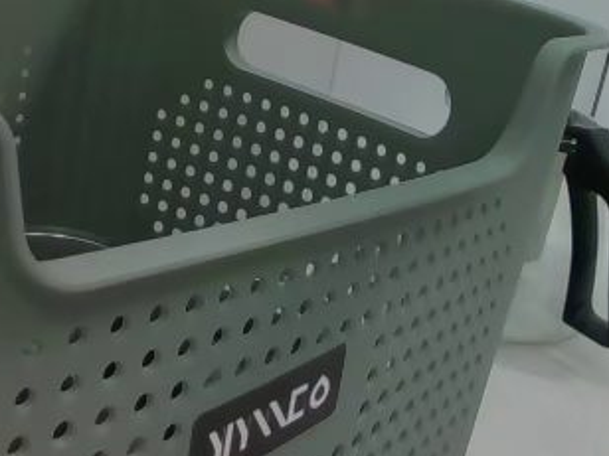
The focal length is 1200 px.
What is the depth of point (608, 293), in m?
0.659
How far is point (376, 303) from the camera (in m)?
0.323
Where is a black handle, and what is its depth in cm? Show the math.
Pixel: (598, 168)
Endpoints: (607, 129), (607, 346)
Size in pixels = 346 - 129 = 217 px
Physical size ~ 11.0 cm
Distance from the camera = focal length * physical size / size in pixels = 1200 * 11.0 / 217 = 60.8 cm
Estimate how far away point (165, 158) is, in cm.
53.3
